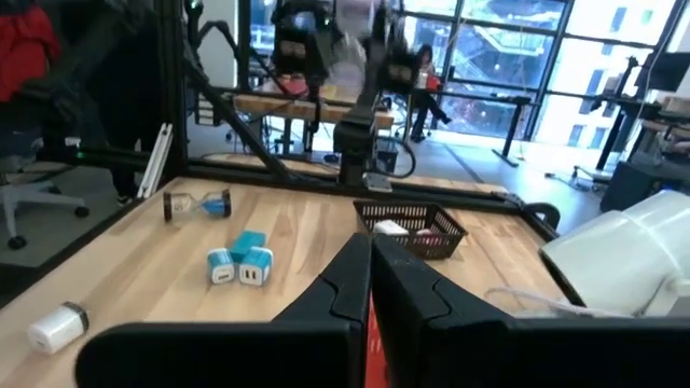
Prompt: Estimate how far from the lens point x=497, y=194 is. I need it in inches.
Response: around 31.4 inches

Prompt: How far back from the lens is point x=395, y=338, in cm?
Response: around 7.9 centimeters

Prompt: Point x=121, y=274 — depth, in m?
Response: around 0.422 meters

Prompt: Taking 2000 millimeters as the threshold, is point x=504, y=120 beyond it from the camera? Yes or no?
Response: yes

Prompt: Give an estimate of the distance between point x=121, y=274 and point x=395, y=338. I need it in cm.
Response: around 44.8 centimeters

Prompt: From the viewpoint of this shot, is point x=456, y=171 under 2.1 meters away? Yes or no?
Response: no

